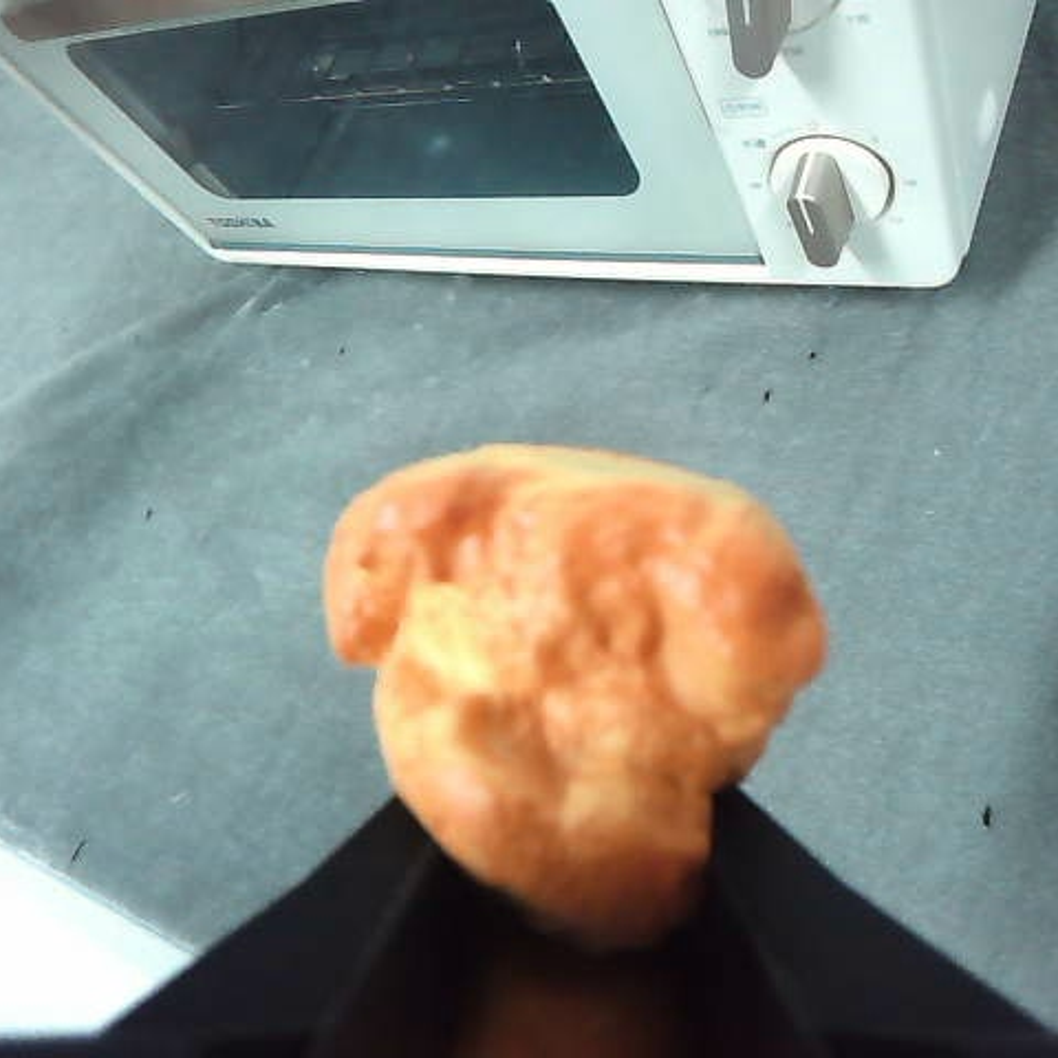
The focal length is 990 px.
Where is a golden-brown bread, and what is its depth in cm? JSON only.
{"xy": [594, 627], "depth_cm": 8.5}
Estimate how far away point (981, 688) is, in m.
0.30
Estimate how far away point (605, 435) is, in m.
0.39
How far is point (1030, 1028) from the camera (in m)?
0.07
